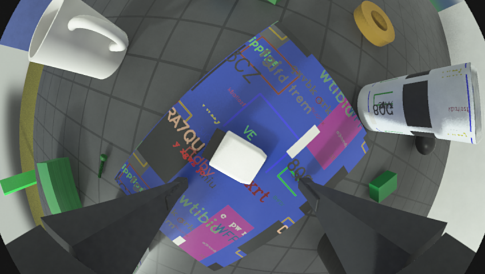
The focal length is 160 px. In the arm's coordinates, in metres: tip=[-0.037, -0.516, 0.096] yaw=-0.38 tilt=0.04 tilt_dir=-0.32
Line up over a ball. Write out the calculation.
Ball: at (422, 144)
Where the gripper would land: (242, 183)
Error right in the picture ~ 0.259 m
Error up in the picture ~ 0.026 m
Picture right, in the arm's axes = (cos(yaw), sin(yaw)) = (cos(-0.38), sin(-0.38)) = (0.929, -0.371)
Picture up, in the arm's axes = (-sin(yaw), cos(yaw)) = (0.371, 0.929)
Move = error right * picture right + error up * picture up = 0.259 * (0.929, -0.371) + 0.026 * (0.371, 0.929) = (0.250, -0.072) m
New position = tip + move = (-0.037, -0.516) + (0.250, -0.072) = (0.213, -0.588) m
Distance to move = sqrt(0.250**2 + (-0.072)**2) = 0.260 m
Lined up to begin with (within 0.02 m)? 0.260 >= 0.02, so no
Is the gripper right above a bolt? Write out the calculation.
Bolt: at (103, 158)
Where the gripper would land: (242, 183)
Error right in the picture ~ -0.158 m
Error up in the picture ~ 0.013 m
Picture right, in the arm's axes = (cos(yaw), sin(yaw)) = (cos(-0.38), sin(-0.38)) = (0.929, -0.371)
Picture up, in the arm's axes = (-sin(yaw), cos(yaw)) = (0.371, 0.929)
Move = error right * picture right + error up * picture up = -0.158 * (0.929, -0.371) + 0.013 * (0.371, 0.929) = (-0.142, 0.071) m
New position = tip + move = (-0.037, -0.516) + (-0.142, 0.071) = (-0.179, -0.445) m
Distance to move = sqrt((-0.142)**2 + 0.071**2) = 0.159 m
Lined up (within 0.02 m)? 0.159 >= 0.02, so no
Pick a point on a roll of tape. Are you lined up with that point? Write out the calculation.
Roll of tape: at (370, 27)
Where the gripper would land: (242, 183)
Error right in the picture ~ 0.153 m
Error up in the picture ~ 0.169 m
Picture right, in the arm's axes = (cos(yaw), sin(yaw)) = (cos(-0.38), sin(-0.38)) = (0.929, -0.371)
Picture up, in the arm's axes = (-sin(yaw), cos(yaw)) = (0.371, 0.929)
Move = error right * picture right + error up * picture up = 0.153 * (0.929, -0.371) + 0.169 * (0.371, 0.929) = (0.205, 0.100) m
New position = tip + move = (-0.037, -0.516) + (0.205, 0.100) = (0.168, -0.416) m
Distance to move = sqrt(0.205**2 + 0.100**2) = 0.228 m
Lined up (within 0.02 m)? 0.228 >= 0.02, so no
